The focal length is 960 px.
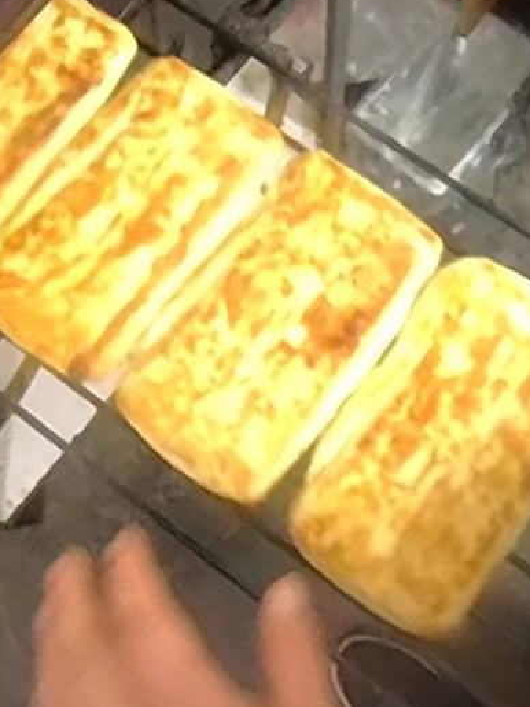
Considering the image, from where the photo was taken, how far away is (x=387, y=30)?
998 millimetres

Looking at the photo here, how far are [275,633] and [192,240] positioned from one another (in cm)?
19.0

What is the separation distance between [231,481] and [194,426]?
0.03 metres

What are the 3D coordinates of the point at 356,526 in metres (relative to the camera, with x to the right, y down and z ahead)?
(0.042, 0.077, 0.460)

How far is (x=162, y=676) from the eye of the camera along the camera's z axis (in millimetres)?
401

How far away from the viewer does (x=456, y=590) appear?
0.46m

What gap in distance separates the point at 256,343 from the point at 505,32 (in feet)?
3.02

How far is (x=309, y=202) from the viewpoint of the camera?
0.48 m

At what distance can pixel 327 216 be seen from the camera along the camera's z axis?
1.568ft

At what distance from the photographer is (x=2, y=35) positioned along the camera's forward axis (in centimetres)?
44.6

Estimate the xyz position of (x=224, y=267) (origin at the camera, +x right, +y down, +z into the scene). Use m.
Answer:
(-0.020, -0.044, 0.481)

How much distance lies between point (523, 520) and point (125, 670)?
0.624 ft

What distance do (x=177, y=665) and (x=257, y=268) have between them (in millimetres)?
182

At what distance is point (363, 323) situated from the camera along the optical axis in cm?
46.9

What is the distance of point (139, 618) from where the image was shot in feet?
1.35

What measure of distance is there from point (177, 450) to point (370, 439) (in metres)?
0.09

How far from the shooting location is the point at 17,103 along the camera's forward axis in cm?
49.8

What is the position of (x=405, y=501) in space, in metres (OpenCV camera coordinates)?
(0.065, 0.066, 0.459)
